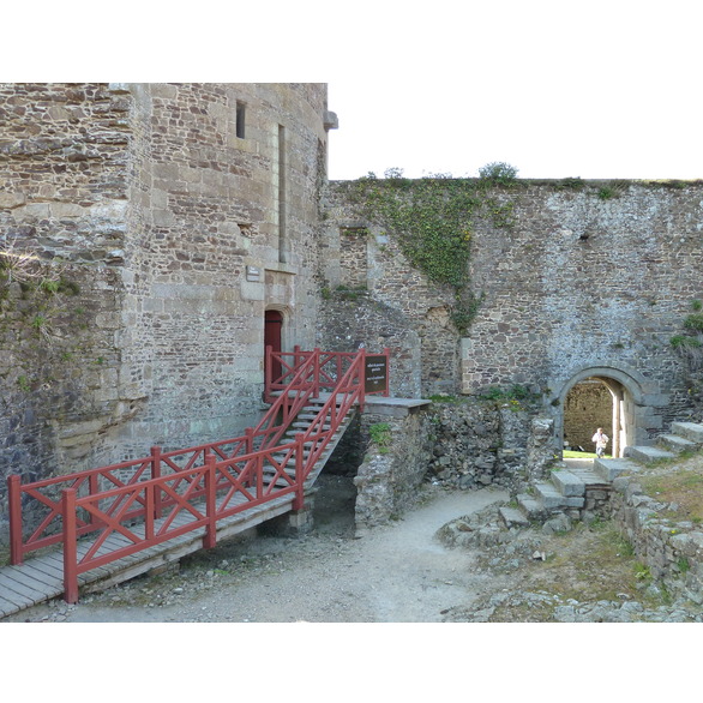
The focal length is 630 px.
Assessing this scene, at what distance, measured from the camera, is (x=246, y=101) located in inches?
433

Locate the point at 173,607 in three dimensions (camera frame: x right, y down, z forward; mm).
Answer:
(-1947, 2799, 6831)

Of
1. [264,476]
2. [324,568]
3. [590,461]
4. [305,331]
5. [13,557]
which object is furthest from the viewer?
[590,461]

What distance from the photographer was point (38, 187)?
30.5 feet

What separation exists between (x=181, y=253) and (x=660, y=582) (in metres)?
8.05

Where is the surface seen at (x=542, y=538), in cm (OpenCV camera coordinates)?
(244, 238, 797)

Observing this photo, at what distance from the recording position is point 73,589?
6338 millimetres

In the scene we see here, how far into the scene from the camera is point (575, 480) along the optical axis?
8.49 metres

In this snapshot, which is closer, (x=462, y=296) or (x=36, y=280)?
(x=36, y=280)

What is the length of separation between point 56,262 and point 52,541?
3.78 metres

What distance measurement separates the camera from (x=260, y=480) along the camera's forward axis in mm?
8978

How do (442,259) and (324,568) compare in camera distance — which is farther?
(442,259)

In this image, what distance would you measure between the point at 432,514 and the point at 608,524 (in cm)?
343

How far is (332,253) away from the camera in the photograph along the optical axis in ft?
46.7

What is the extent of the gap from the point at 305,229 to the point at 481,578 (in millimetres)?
8118

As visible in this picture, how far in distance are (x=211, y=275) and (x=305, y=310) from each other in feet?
9.85

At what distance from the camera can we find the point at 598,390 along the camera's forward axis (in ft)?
70.4

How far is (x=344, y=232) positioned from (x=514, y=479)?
6532 mm

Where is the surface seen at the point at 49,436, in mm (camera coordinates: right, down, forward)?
(-3902, 1094, 8084)

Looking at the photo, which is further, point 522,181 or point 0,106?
point 522,181

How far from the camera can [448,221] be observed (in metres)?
14.3

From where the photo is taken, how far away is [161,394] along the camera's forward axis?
9.94 metres

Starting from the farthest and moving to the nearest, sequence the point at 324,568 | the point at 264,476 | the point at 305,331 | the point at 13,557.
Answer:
the point at 305,331 > the point at 264,476 > the point at 324,568 > the point at 13,557
